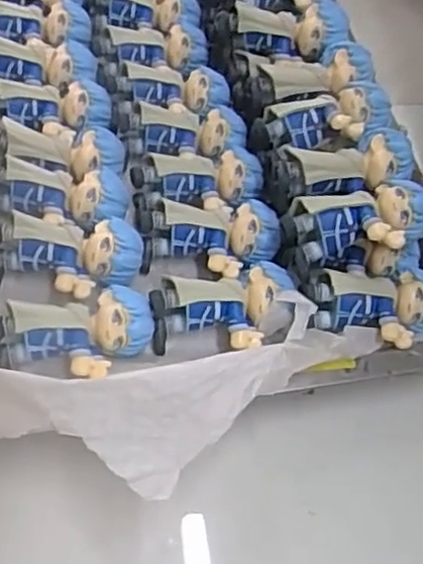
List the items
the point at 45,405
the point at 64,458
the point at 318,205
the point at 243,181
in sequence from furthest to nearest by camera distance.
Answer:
1. the point at 243,181
2. the point at 318,205
3. the point at 64,458
4. the point at 45,405

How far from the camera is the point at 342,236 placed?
0.937 ft

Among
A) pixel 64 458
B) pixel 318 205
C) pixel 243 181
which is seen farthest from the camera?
pixel 243 181

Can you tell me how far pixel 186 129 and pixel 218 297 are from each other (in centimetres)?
9.5

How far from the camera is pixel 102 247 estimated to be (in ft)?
0.943

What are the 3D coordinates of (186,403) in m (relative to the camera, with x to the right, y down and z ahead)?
(-0.008, 0.040, 0.228)

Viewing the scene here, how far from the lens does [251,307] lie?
0.932 ft

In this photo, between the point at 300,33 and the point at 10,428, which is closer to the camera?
the point at 10,428

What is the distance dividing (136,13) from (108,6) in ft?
0.052

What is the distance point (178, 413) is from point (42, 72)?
202 millimetres

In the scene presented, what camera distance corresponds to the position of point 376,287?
0.285 meters

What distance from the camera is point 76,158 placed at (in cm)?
31.9

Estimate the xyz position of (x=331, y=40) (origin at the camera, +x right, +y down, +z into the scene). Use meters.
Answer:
(0.059, -0.118, 0.344)

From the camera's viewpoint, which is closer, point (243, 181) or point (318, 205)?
point (318, 205)

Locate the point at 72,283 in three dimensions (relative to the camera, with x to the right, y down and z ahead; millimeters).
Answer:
(-57, 1, 282)

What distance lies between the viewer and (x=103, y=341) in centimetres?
26.8

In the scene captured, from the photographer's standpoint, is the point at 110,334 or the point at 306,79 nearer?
the point at 110,334

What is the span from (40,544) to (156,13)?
0.278 meters

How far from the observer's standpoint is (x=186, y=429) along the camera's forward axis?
0.226m

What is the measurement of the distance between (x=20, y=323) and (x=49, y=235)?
0.136ft

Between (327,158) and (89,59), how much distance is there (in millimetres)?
144

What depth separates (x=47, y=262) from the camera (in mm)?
287

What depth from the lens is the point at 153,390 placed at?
22.8 cm
